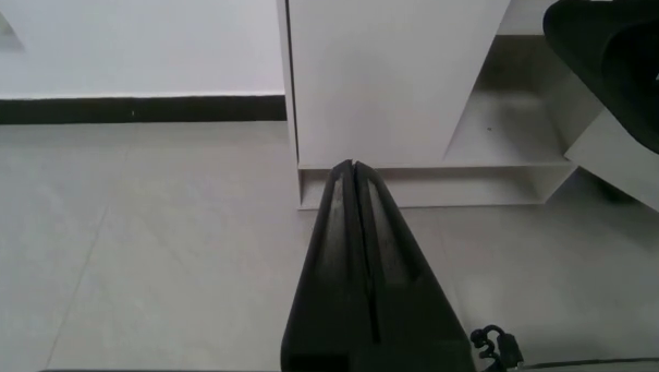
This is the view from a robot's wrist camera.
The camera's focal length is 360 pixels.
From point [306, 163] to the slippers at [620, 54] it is 43.3 cm.
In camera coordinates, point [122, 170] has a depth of 78.9 cm.
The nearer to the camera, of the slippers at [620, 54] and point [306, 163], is the slippers at [620, 54].
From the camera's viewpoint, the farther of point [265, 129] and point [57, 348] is point [265, 129].
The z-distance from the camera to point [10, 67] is 74.3 cm.
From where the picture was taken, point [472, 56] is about 47.7 cm away.
